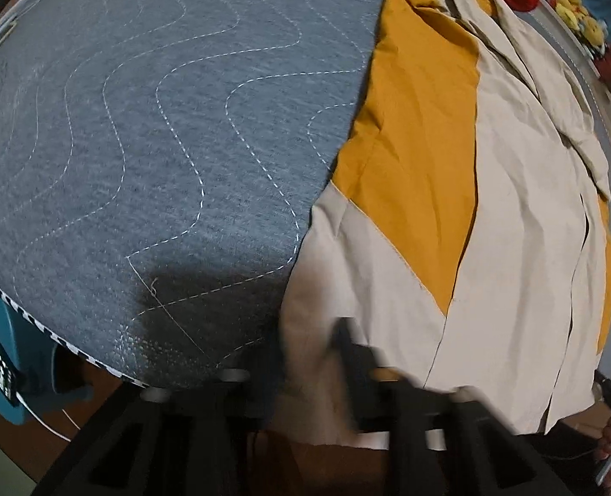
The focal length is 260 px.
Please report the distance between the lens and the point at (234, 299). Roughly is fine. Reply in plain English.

In this image, the depth of the point at (234, 299) is roughly 12 centimetres.

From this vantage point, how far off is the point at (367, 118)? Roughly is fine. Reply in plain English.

From the lens, the point at (367, 118) is about 13 centimetres away.

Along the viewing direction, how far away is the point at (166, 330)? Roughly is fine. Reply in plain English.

The point at (166, 330) is at a depth of 11 centimetres.

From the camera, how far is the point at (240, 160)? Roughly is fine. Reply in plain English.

The camera is separated from the point at (240, 160) by 13 centimetres.

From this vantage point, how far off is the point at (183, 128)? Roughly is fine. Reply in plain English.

Measured from the camera, the point at (183, 128) is 13 centimetres away.

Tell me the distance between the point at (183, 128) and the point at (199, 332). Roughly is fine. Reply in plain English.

The distance of the point at (183, 128) from the point at (199, 332) is about 11 centimetres.

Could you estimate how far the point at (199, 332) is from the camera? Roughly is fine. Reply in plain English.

In camera coordinates, the point at (199, 332) has a depth of 12 centimetres.

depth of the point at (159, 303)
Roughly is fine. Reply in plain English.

From where the picture was taken, the point at (159, 303) is about 11 centimetres away.

